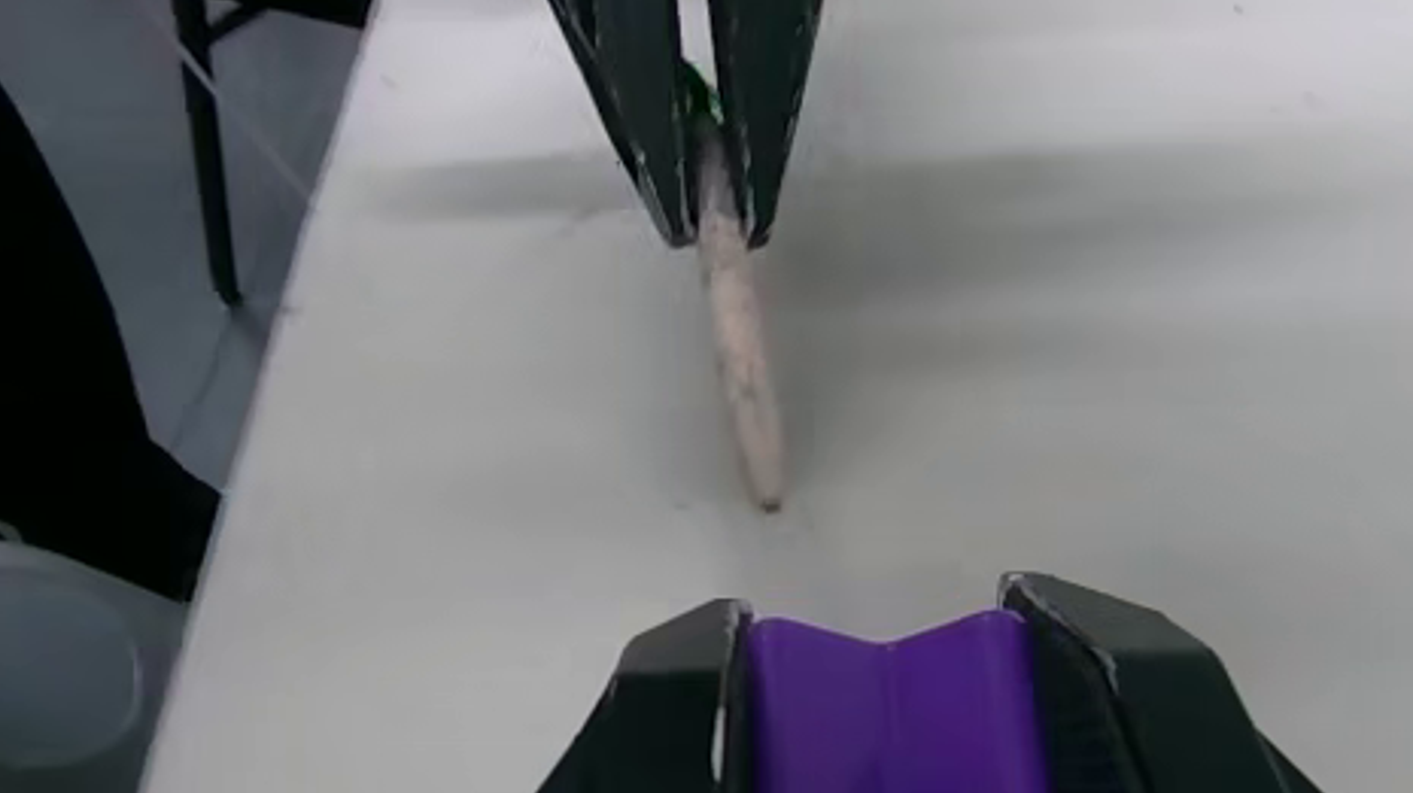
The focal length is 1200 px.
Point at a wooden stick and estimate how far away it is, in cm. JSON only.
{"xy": [721, 232], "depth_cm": 12.1}
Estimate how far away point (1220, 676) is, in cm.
7.5
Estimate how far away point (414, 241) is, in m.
0.19
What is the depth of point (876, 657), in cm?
9.0
